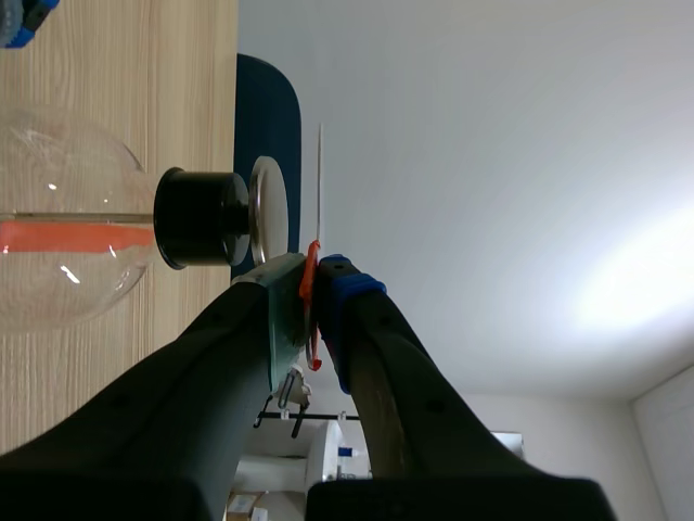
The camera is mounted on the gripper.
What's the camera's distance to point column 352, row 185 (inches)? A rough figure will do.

Maybe 51 inches.

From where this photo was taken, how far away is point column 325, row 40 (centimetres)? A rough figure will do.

It's 100 centimetres away.

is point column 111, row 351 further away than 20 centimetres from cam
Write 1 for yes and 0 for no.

1

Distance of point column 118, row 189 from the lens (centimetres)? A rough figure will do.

I'd estimate 15 centimetres.

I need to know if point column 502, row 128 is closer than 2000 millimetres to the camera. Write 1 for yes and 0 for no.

1

